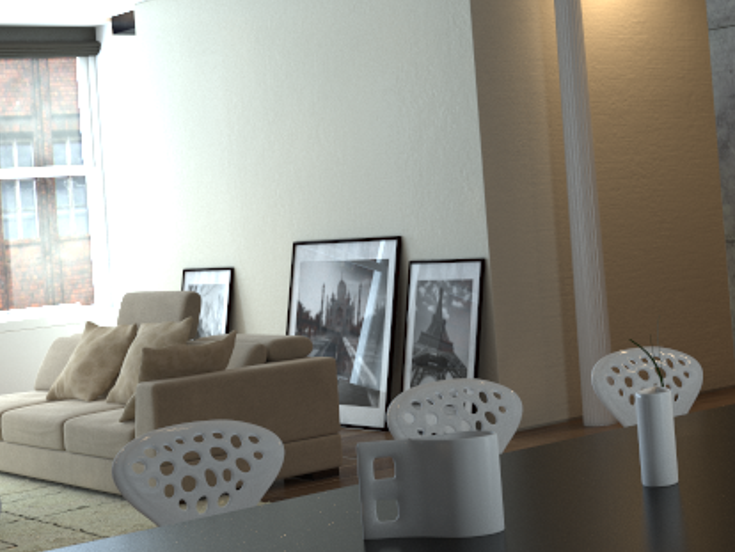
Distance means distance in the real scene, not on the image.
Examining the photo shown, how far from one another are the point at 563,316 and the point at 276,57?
9.08 ft

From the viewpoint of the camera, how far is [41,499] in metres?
8.02

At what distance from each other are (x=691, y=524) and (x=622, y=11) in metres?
7.17

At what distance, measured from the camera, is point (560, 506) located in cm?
288

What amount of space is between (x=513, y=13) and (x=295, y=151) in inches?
80.9

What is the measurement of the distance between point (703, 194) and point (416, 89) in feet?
6.60

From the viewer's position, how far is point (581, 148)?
876cm

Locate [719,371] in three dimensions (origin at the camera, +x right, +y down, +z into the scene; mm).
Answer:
(2223, 612, 9851)

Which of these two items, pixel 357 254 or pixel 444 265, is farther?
pixel 357 254

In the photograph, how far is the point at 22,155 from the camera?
13.0 m

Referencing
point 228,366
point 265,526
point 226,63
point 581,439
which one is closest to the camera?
point 265,526

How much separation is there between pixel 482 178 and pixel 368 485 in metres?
6.14

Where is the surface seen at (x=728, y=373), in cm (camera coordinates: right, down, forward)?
(229, 63, 990)

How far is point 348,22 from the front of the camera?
31.9 ft

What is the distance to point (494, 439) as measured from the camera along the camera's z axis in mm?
2709

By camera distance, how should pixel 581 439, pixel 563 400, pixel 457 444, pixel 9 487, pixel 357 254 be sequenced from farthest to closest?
pixel 357 254
pixel 563 400
pixel 9 487
pixel 581 439
pixel 457 444

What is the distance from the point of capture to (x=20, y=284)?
12926mm

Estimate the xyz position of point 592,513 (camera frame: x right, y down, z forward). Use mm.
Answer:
(396, 418, 2785)

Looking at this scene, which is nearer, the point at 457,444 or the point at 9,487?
the point at 457,444

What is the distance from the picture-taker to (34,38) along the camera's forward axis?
1294cm

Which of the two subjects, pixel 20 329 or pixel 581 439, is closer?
pixel 581 439

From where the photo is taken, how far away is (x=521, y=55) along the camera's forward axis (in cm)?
895

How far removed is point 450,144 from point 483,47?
0.60m
